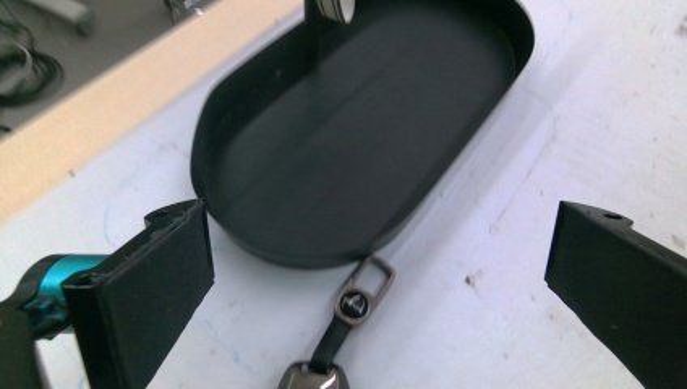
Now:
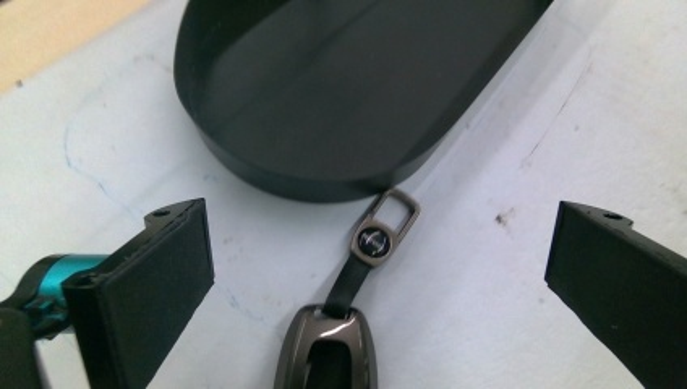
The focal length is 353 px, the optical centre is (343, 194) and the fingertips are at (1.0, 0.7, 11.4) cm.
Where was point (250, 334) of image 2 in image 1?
[248, 386]
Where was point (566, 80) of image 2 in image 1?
[532, 148]
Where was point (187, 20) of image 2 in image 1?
[204, 112]
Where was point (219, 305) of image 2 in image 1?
[224, 360]
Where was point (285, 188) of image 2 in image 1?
[280, 258]
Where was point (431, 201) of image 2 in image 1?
[406, 266]
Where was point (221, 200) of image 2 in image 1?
[227, 269]
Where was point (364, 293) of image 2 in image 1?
[345, 350]
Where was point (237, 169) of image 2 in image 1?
[240, 243]
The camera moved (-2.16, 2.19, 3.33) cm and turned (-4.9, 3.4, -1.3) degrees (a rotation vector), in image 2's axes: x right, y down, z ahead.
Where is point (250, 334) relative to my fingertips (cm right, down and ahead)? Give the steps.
Same point in image 1: (248, 386)
Lens distortion: small
Corrected for the turn = (248, 386) rotated by (4.9, -3.4, 1.3) degrees = (226, 349)
Shift in x = 226 - 250 = -24 px
Pixels from centre = 226 - 343 = -117 px
Depth = (focal length × move right - pixels from centre × move ahead) / shift = (353 × (-2.16) - (-117) × 3.33) / (-24) = (-762.48 - (-389.61)) / (-24) = -372.87 / (-24) = 15.5 cm
Right of the camera = (x - centre x) × depth / focal length = (250 - 343) × 15.5 / 353 = -4.1 cm
Down from the camera = (y - centre y) × depth / focal length = (334 - 194) × 15.5 / 353 = 6.1 cm
Offset = (right, down, depth) - fingertips = (-4.1, 6.1, 15.5) - (1.0, 0.7, 11.4) = (-5.1, 5.4, 4.1) cm
Between the fingers? no
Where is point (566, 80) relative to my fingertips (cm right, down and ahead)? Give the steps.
Same point in image 1: (532, 148)
Lens distortion: small
Corrected for the turn = (532, 148) rotated by (4.9, -3.4, 1.3) degrees = (510, 123)
Shift in x = 510 - 566 = -56 px
Pixels from centre = 510 - 343 = 167 px
Depth = (focal length × move right - pixels from centre × move ahead) / shift = (353 × (-2.16) - 167 × 3.33) / (-56) = (-762.48 - 556.11) / (-56) = -1318.59 / (-56) = 23.5 cm
Right of the camera = (x - centre x) × depth / focal length = (566 - 343) × 23.5 / 353 = 14.8 cm
Down from the camera = (y - centre y) × depth / focal length = (80 - 194) × 23.5 / 353 = -7.6 cm
Offset = (right, down, depth) - fingertips = (14.8, -7.6, 23.5) - (1.0, 0.7, 11.4) = (13.8, -8.3, 12.1) cm
Between the fingers? no
